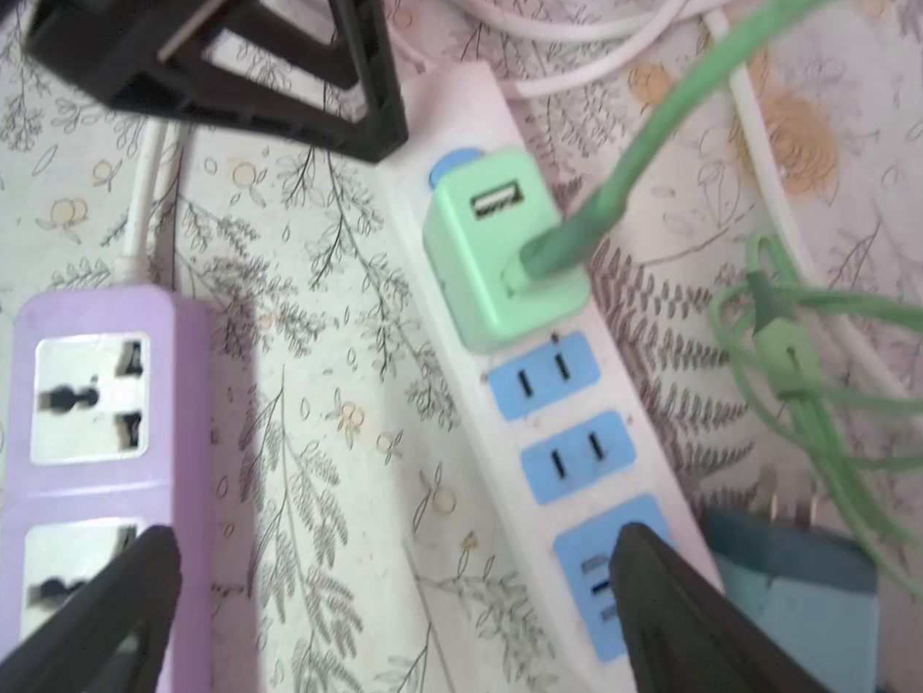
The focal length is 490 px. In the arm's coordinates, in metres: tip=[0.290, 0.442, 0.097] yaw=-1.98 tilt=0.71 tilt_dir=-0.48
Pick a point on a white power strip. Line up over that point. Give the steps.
White power strip: pixel (469, 113)
Where the gripper would land: (384, 493)
Offset right in the image ≈ 0.027 m
Offset up in the image ≈ 0.121 m
Image right, in the arm's axes = (cos(yaw), sin(yaw)) = (cos(-1.98), sin(-1.98)) = (-0.398, -0.917)
Image up, in the arm's axes = (-sin(yaw), cos(yaw)) = (0.917, -0.398)
Move = offset right × image right + offset up × image up = 0.027 × (-0.398, -0.917) + 0.121 × (0.917, -0.398) = (0.100, -0.073) m
Target = tip + move = (0.290, 0.442) + (0.100, -0.073) = (0.390, 0.369) m
Distance to move = √(0.100² + (-0.073)²) = 0.124 m
Already lined up (within 0.02 m)? 0.124 ≥ 0.02, so no
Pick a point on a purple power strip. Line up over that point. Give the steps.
Purple power strip: pixel (95, 456)
Where the gripper would land: (384, 493)
Offset right in the image ≈ -0.086 m
Offset up in the image ≈ 0.013 m
Image right, in the arm's axes = (cos(yaw), sin(yaw)) = (cos(-1.98), sin(-1.98)) = (-0.398, -0.917)
Image up, in the arm's axes = (-sin(yaw), cos(yaw)) = (0.917, -0.398)
Move = offset right × image right + offset up × image up = -0.086 × (-0.398, -0.917) + 0.013 × (0.917, -0.398) = (0.046, 0.074) m
Target = tip + move = (0.290, 0.442) + (0.046, 0.074) = (0.336, 0.516) m
Distance to move = √(0.046² + 0.074²) = 0.087 m
Already lined up (within 0.02 m)? 0.087 ≥ 0.02, so no
